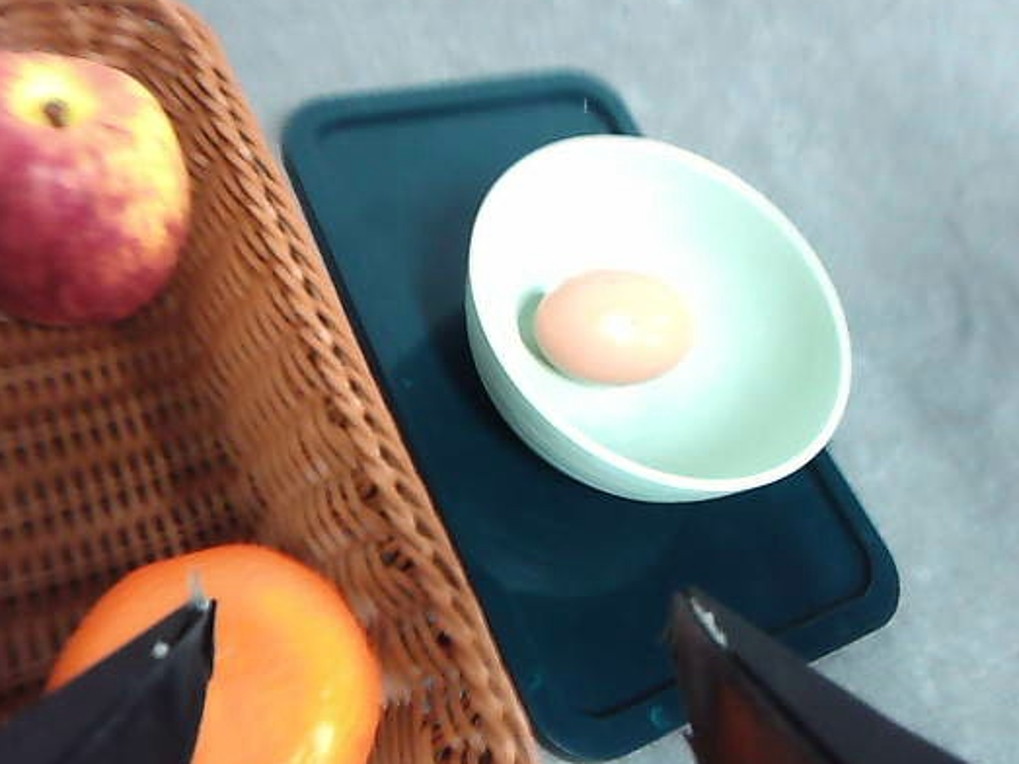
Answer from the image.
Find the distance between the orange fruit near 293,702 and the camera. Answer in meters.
0.197
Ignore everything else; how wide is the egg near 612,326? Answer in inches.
2.4
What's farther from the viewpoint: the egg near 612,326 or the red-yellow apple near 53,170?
egg
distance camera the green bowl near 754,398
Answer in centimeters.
33.2
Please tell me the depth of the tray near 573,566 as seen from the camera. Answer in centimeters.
31.1
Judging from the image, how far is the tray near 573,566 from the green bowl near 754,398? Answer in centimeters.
9.4
